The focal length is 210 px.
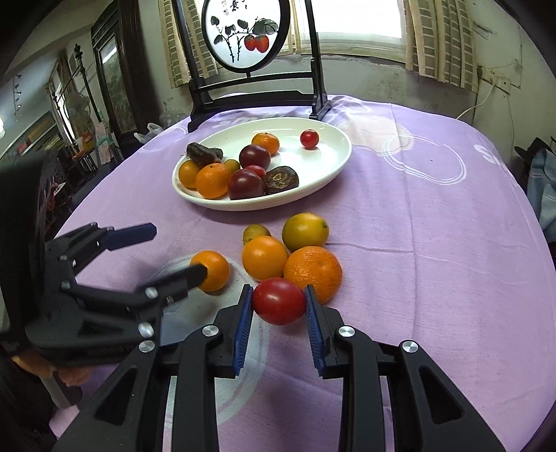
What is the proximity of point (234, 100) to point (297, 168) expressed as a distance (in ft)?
1.180

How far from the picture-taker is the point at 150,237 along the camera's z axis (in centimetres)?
18.5

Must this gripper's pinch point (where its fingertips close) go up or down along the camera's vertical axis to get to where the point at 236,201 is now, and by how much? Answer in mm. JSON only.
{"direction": "up", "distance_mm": 70}

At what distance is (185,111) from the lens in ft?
4.100

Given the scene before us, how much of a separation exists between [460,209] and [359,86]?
36.38 inches

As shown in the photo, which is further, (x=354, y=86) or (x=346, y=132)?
(x=354, y=86)

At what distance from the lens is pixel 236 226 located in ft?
0.747

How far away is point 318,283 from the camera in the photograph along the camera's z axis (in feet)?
0.467

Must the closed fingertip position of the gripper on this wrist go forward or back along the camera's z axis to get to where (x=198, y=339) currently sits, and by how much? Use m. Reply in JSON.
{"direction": "back", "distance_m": 0.059}

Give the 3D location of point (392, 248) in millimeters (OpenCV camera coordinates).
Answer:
(108, 11, 183)

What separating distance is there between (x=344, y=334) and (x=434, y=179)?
0.270 meters

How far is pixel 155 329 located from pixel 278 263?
0.329 ft

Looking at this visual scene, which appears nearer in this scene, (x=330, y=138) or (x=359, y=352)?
(x=359, y=352)

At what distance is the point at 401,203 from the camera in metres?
0.216

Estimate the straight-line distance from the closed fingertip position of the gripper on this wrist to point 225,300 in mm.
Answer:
68

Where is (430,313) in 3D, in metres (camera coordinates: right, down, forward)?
(0.123, 0.062, 0.134)

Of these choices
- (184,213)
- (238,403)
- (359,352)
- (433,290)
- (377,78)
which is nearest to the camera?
(359,352)

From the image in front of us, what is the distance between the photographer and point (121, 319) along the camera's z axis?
0.264ft

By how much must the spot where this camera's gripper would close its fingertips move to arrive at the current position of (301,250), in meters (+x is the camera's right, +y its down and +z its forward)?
(0.016, -0.026, 0.030)

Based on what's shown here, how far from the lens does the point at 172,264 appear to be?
8.18 inches

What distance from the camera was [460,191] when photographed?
208 millimetres

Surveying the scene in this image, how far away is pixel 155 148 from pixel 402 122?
0.571 metres

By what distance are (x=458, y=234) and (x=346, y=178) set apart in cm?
15.8

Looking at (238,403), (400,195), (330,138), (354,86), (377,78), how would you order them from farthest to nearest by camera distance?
(354,86)
(377,78)
(330,138)
(400,195)
(238,403)

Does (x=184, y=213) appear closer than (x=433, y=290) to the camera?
No

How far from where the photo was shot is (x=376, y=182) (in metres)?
0.246

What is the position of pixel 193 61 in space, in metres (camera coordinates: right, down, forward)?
(-0.233, -0.477, 0.403)
